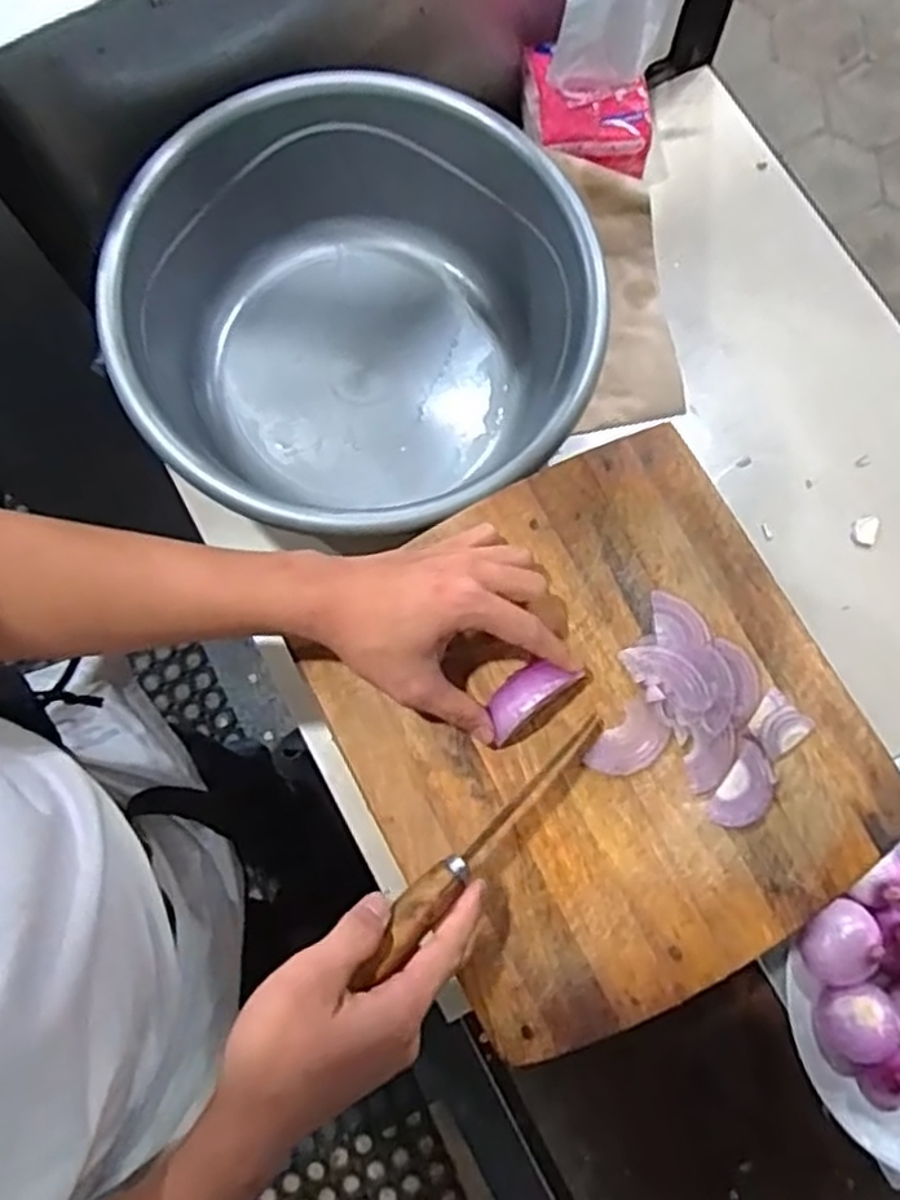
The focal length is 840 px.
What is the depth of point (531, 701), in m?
0.474
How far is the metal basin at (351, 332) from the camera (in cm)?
62.6
